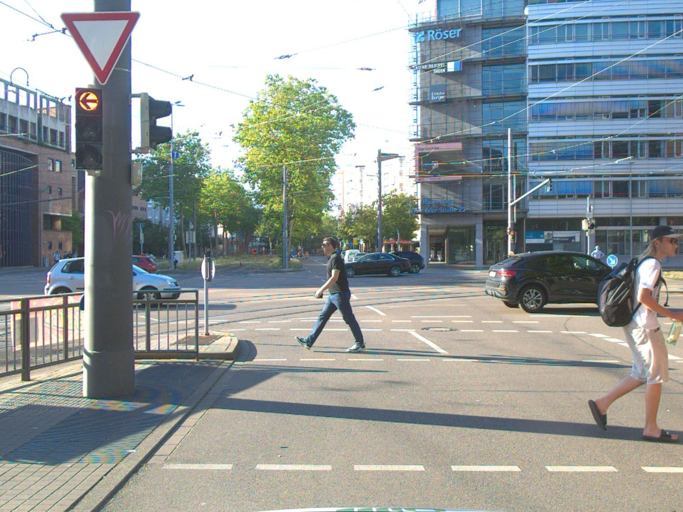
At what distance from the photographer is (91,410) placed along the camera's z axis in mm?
6829

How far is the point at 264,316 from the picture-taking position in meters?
17.4

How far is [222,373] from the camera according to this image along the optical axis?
8.91 metres

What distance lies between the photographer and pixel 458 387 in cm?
809

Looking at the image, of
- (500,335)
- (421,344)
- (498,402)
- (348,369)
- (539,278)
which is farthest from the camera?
(539,278)

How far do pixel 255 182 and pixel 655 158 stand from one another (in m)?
37.1

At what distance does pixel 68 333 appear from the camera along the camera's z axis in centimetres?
919

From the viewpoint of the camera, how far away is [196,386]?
7.99m

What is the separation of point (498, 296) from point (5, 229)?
66734mm

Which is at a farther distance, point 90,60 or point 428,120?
point 428,120

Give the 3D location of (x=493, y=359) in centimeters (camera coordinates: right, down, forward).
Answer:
(225, 147, 1016)

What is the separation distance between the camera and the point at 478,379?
8.49 meters

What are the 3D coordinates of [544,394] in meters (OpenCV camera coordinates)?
(2.27, 1.48, 7.67)

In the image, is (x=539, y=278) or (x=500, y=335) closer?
(x=500, y=335)

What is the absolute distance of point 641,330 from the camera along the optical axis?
5.76 metres

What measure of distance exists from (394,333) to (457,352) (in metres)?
2.68

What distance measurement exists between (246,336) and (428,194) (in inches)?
2087

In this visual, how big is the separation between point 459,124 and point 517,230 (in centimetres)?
1176

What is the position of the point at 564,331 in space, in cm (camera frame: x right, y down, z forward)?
(453, 146, 1395)

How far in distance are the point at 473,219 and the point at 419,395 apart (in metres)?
56.6

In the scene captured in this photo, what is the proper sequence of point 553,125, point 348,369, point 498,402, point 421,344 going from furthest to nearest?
point 553,125 > point 421,344 > point 348,369 > point 498,402

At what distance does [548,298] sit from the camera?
708 inches

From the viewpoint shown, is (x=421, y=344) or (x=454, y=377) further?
(x=421, y=344)
